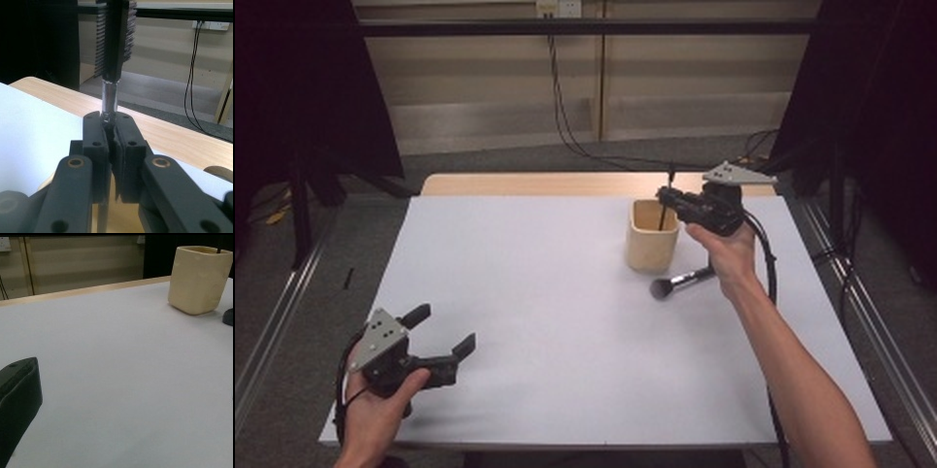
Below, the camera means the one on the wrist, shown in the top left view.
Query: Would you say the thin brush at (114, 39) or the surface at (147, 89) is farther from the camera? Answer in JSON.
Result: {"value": "surface at (147, 89)"}
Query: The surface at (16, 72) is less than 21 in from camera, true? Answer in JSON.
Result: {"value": false}
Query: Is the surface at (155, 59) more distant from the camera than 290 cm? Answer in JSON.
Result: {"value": false}
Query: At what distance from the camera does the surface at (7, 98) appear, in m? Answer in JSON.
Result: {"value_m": 0.456}
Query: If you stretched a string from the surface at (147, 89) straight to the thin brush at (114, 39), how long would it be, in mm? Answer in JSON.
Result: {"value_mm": 1554}
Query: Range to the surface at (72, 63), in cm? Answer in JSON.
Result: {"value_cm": 132.2}
